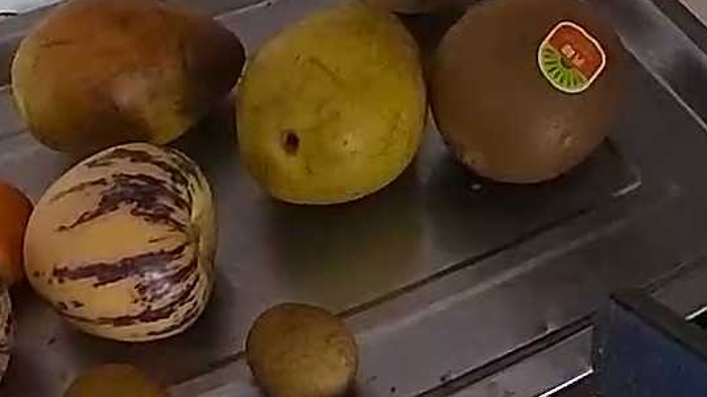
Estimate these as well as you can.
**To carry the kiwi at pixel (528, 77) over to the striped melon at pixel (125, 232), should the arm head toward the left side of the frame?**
yes

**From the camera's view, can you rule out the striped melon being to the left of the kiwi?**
no

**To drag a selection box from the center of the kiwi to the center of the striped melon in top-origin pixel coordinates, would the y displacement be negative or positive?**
positive

